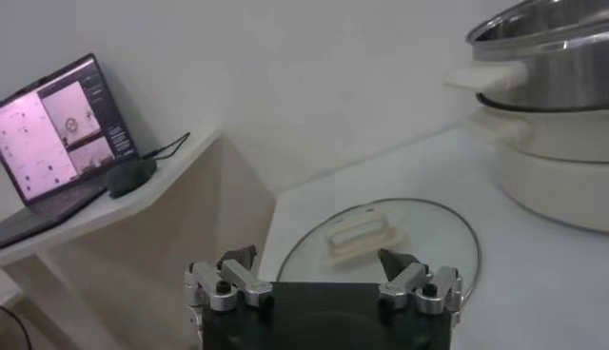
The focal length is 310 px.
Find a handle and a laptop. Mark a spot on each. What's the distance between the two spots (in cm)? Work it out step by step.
Handle: at (489, 77), depth: about 31.0 cm
Laptop: at (67, 140), depth: about 70.3 cm
Offset across the image: about 72.6 cm
Depth offset = 70.3 - 31.0 = 39.3 cm
Distance = sqrt(offset across the image^2 + depth offset^2) = sqrt(72.6^2 + 39.3^2) = 82.6 cm
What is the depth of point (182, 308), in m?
0.951
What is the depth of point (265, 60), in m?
0.654
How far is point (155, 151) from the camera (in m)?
0.736
